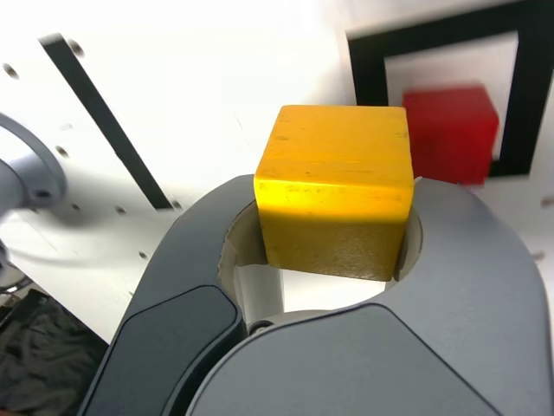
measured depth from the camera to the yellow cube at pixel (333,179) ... 8.5 cm
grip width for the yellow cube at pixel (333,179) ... 4.0 cm
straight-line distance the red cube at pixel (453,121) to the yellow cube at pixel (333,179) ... 10.5 cm
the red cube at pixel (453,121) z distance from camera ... 15.8 cm
